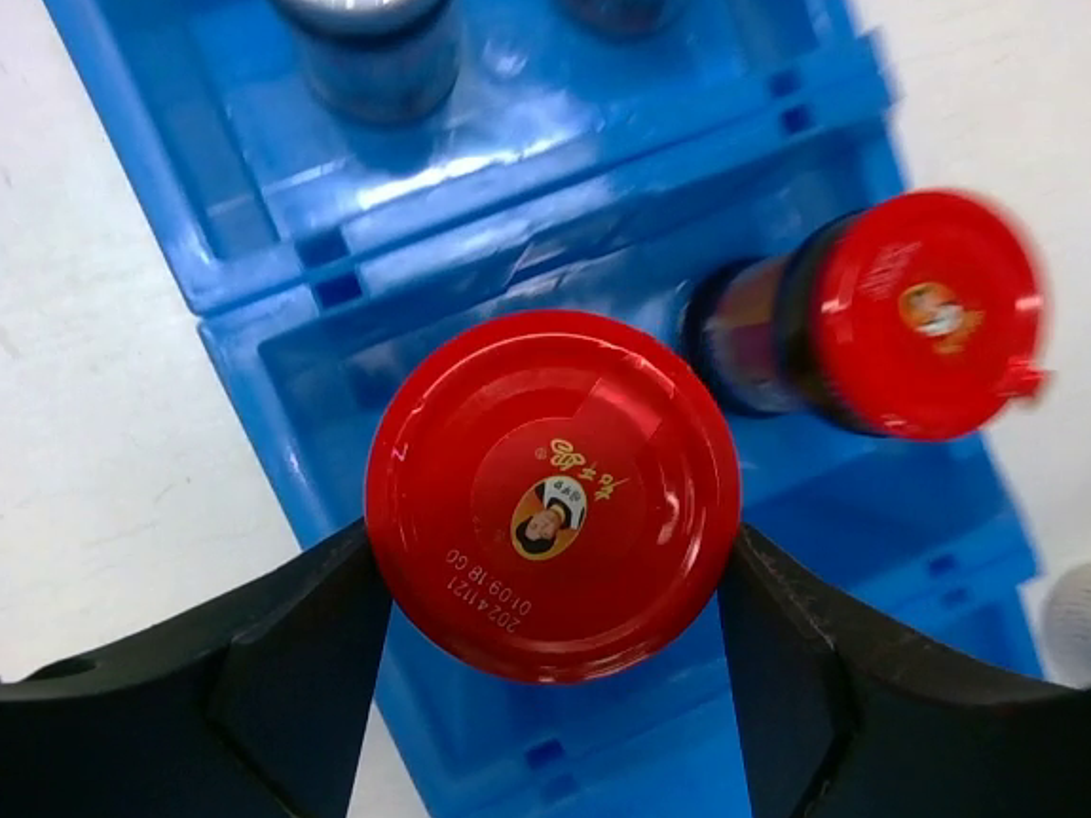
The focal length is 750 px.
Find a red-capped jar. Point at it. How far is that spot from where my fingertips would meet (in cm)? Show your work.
Where the fingertips would meet: pixel (554, 537), depth ≈ 14.9 cm
Red-capped jar: pixel (551, 501), depth ≈ 12.7 cm
Forward = object depth - fingertip depth = 12.7 - 14.9 = -2.2 cm
Right of the fingertips ≈ 0.0 cm
Down from the fingertips ≈ -0.8 cm
Straight-line distance = sqrt(forward^2 + right^2 + down^2) = sqrt((-2.2)^2 + 0.0^2 + (-0.8)^2) = 2.3 cm
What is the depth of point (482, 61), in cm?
29.6
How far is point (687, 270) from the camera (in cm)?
31.8
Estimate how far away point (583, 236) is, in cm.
23.4
